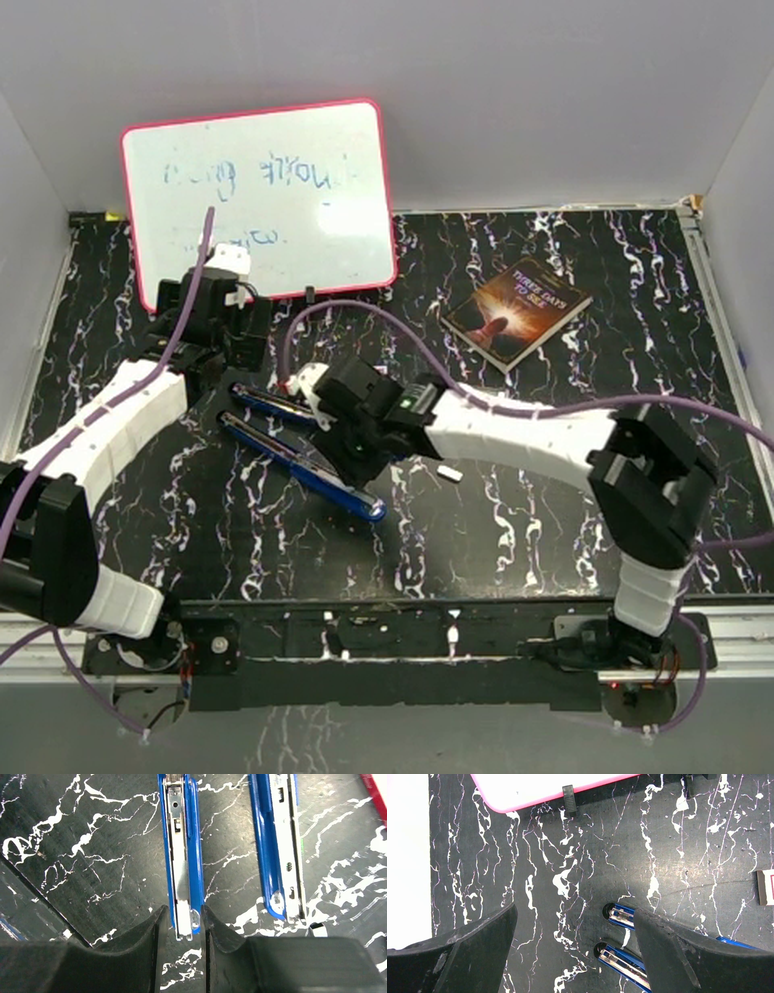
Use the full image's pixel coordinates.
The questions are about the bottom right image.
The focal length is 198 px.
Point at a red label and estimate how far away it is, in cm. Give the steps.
Position in the image: (765, 887)
Edge pixels: (765, 870), (765, 905)
Span in pixels = 905 - 870 = 35 px
True span ≈ 3.8 cm
Depth = focal length × true span / span in pixels = 198 × 3.8 / 35 = 21.5 cm
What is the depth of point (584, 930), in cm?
27.8
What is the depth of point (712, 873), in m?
0.235
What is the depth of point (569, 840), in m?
0.285
